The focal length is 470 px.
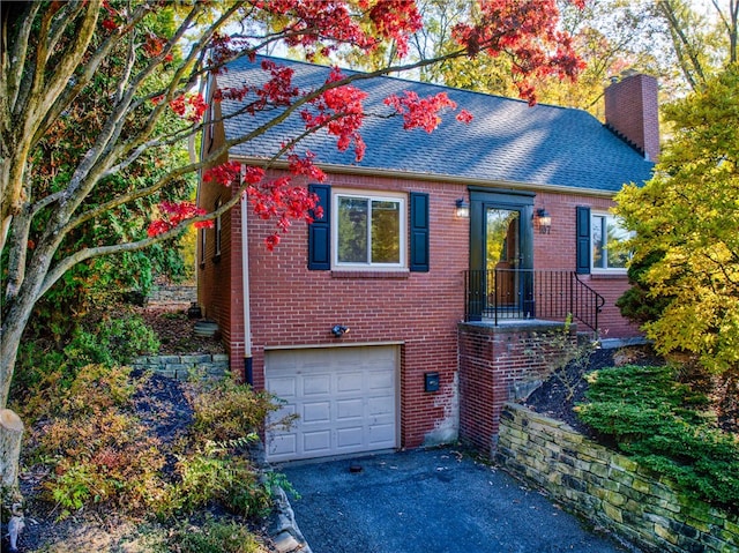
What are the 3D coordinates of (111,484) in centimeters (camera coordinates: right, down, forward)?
(-189, 152, 347)

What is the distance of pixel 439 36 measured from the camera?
18.6 m

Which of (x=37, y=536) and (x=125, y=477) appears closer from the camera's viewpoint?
(x=37, y=536)

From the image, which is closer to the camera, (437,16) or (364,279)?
(364,279)

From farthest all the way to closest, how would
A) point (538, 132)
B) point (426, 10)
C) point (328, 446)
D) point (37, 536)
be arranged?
point (426, 10), point (538, 132), point (328, 446), point (37, 536)

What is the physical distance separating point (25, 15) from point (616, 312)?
9965 mm

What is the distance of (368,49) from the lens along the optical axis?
4.96m

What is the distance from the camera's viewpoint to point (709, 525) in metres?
4.46

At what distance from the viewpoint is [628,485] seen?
17.2 feet

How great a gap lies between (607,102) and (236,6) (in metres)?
11.6

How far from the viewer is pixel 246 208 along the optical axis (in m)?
7.00

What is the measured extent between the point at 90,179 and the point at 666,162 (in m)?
6.42

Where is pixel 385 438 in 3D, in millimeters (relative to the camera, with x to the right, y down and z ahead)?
(263, 2732, 8023)

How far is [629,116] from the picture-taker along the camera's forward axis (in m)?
12.2

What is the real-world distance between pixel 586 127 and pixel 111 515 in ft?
41.1

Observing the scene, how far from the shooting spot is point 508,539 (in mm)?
5215

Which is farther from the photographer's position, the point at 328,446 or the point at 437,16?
the point at 437,16

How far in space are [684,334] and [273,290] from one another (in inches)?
214

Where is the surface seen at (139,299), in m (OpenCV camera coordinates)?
(-3.61, 0.36, 7.44)

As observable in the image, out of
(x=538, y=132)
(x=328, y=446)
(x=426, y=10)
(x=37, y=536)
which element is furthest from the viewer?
(x=426, y=10)

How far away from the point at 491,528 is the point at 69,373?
5.44 m

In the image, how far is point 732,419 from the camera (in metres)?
5.50

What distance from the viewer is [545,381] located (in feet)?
25.6
